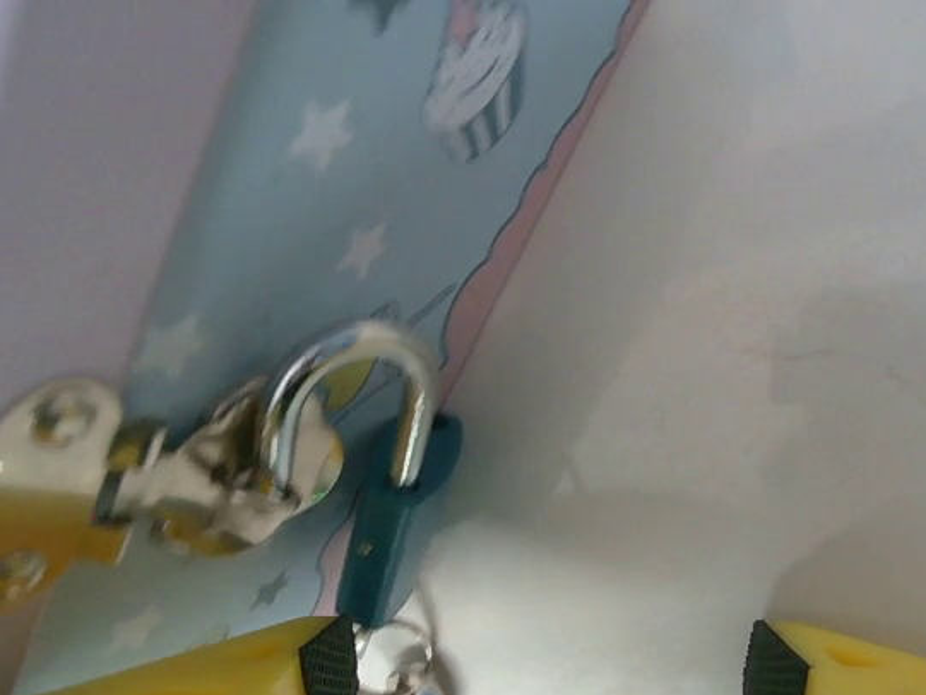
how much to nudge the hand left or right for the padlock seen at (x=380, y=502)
left 0.026 meters
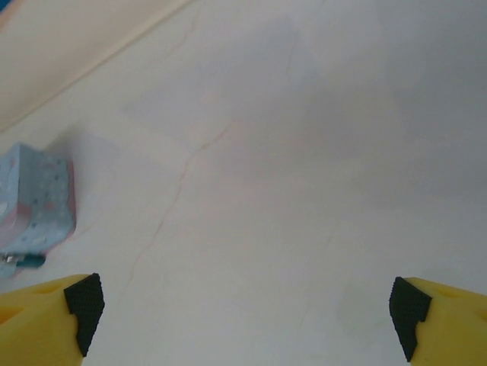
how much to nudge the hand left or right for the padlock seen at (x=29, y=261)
left 0.297 meters
